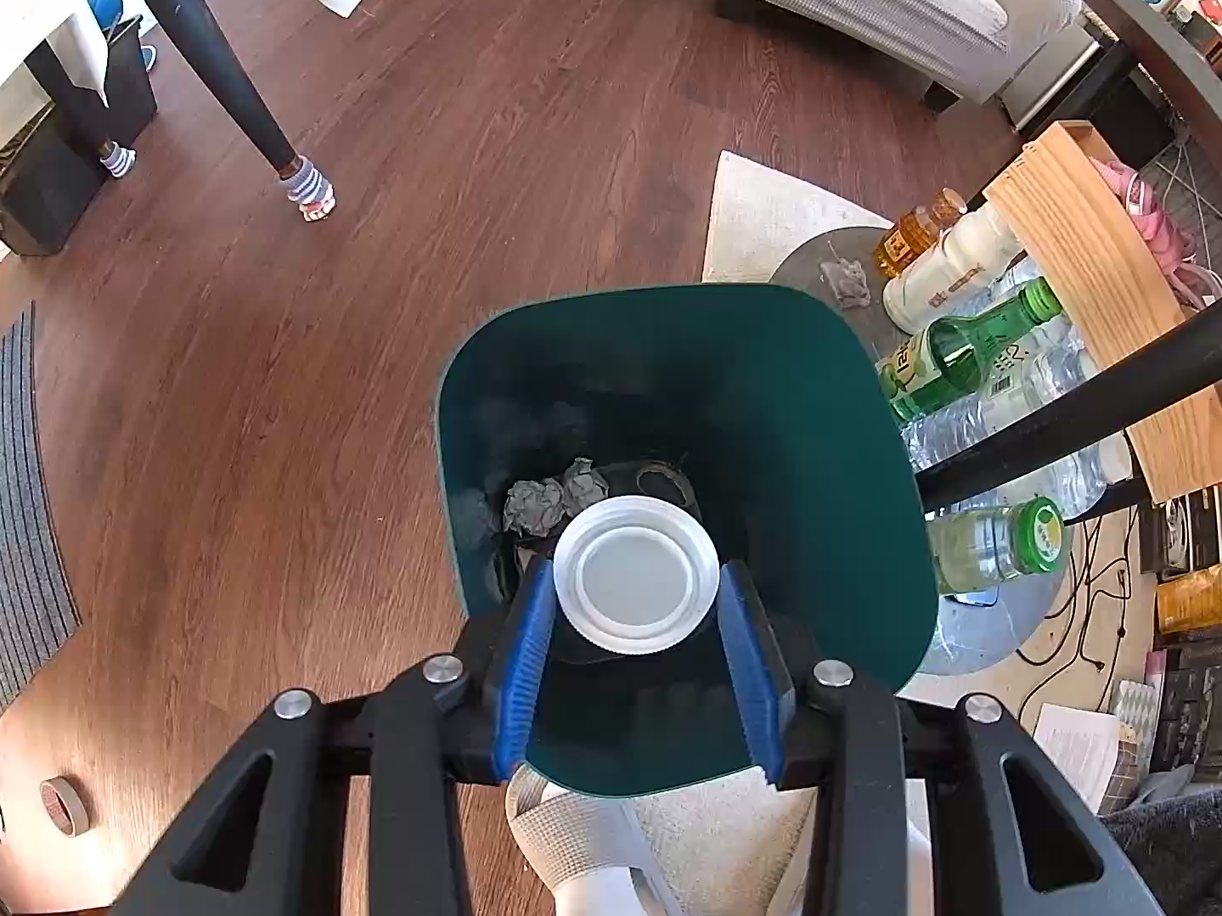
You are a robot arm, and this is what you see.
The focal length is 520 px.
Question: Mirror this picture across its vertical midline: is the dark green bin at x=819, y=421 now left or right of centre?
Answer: Left.

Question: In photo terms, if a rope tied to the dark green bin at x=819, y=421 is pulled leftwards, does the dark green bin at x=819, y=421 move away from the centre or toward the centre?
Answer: Toward the centre.

